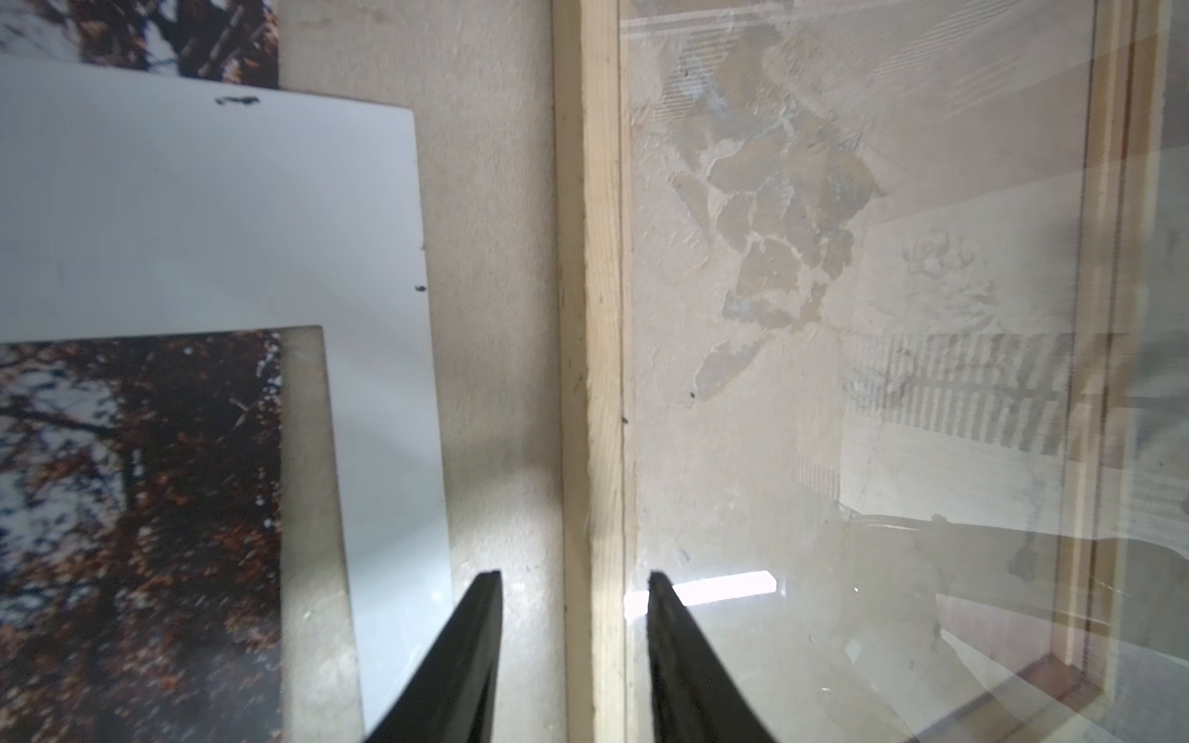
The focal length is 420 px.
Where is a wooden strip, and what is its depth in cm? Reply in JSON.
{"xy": [604, 641], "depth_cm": 11.2}
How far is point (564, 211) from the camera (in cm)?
11.6
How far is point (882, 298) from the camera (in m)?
0.175
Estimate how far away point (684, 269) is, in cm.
13.9
